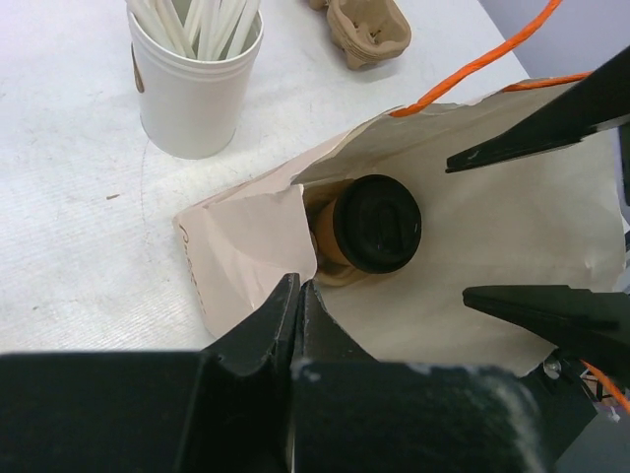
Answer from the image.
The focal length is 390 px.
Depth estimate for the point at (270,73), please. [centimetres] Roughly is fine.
50 centimetres
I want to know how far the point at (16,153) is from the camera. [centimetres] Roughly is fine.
37 centimetres
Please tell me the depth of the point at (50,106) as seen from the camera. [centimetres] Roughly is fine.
40 centimetres
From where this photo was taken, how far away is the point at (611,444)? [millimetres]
498 millimetres
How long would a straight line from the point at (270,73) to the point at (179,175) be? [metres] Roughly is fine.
0.19 metres
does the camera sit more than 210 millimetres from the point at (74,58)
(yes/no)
Yes
